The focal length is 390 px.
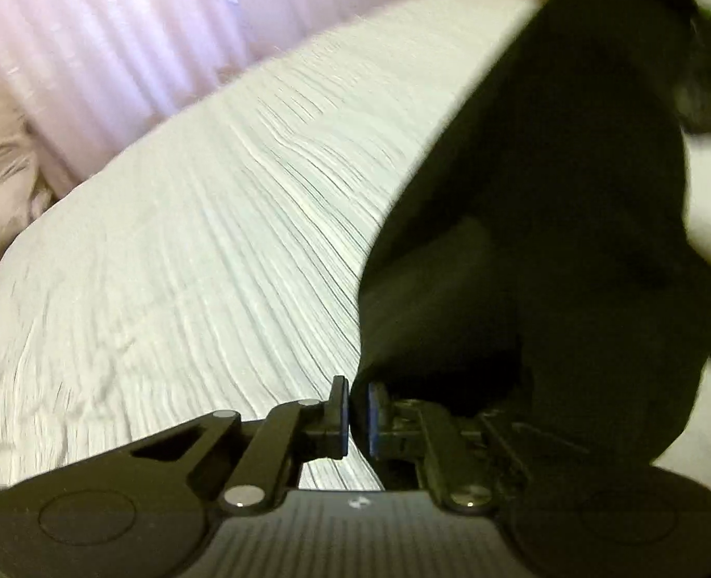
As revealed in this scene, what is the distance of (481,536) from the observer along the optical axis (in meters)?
0.05

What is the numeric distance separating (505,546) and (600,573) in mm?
16

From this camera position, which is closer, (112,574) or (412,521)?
(112,574)

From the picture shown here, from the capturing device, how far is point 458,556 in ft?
0.15

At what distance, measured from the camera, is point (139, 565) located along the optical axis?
0.04m

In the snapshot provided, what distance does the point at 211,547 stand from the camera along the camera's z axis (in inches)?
1.83

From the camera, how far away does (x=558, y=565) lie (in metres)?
0.04

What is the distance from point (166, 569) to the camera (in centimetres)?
3.9

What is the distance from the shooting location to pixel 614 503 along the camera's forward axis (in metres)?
0.05

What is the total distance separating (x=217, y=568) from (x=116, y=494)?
0.03 m

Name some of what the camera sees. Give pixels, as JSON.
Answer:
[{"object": "black garment", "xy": [548, 209]}, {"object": "white bed", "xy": [200, 230]}]

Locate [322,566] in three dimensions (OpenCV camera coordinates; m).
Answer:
(-0.005, 0.040, 0.045)

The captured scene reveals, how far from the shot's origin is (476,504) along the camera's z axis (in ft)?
0.19

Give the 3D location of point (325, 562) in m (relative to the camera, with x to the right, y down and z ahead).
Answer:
(-0.005, 0.039, 0.046)

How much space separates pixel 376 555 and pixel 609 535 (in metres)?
0.04
